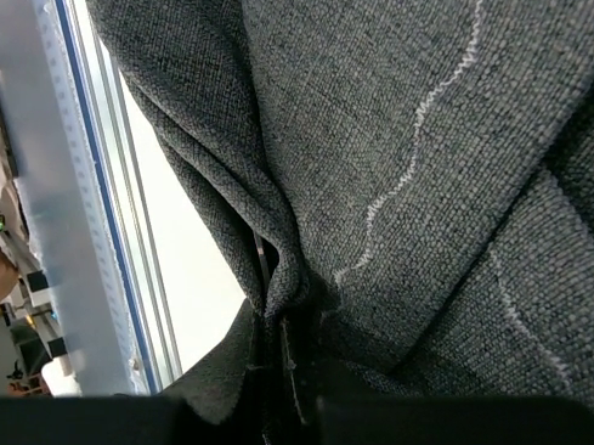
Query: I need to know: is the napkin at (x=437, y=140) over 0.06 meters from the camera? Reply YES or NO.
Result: YES
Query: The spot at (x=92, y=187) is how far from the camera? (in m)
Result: Looks like 0.336 meters.
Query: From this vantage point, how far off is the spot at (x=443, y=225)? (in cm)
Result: The depth is 9.2 centimeters.
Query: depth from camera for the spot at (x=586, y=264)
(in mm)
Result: Somewhere near 75 millimeters.
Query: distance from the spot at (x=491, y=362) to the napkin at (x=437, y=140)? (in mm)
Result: I'd say 44 millimeters.
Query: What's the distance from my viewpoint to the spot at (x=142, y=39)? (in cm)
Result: I'd say 12.6 centimeters.
